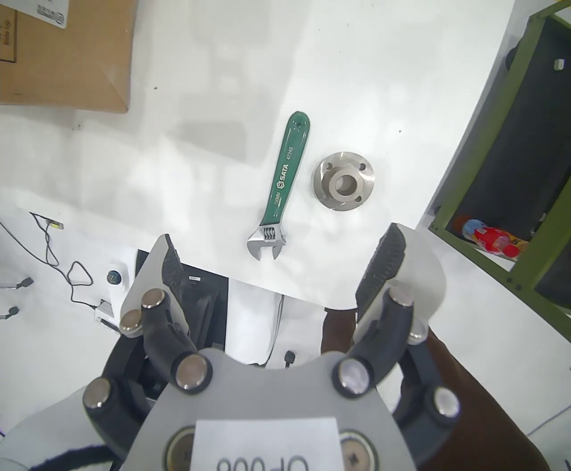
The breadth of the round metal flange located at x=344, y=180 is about 6 centimetres.
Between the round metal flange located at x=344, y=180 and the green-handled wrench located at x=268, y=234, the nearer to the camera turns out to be the round metal flange.
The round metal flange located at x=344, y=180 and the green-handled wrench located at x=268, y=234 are 10 centimetres apart.
